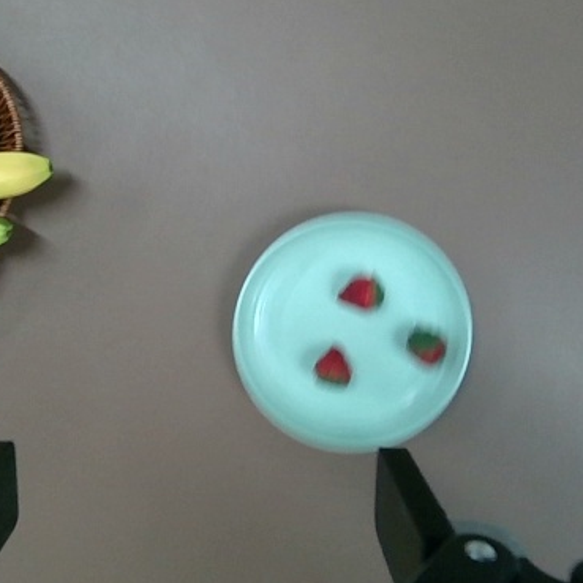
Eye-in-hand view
[request] Determine the physical width of the plate seen at (291, 315).
(a) 74.3 centimetres
(b) 19.9 centimetres
(c) 47.9 centimetres
(d) 30.9 centimetres
[reply] b
[request] Depth reading at the plate seen at (291, 315)?
(a) 115.9 centimetres
(b) 53.8 centimetres
(c) 25.0 centimetres
[reply] b
[request] distance from camera to the strawberry seen at (362, 291)?
(a) 14.5 centimetres
(b) 22.1 centimetres
(c) 51.8 centimetres
(d) 33.9 centimetres
[reply] c
[request] how far apart the plate seen at (291, 315) and the strawberry seen at (362, 291)
(a) 6.5 centimetres
(b) 12.9 centimetres
[reply] a
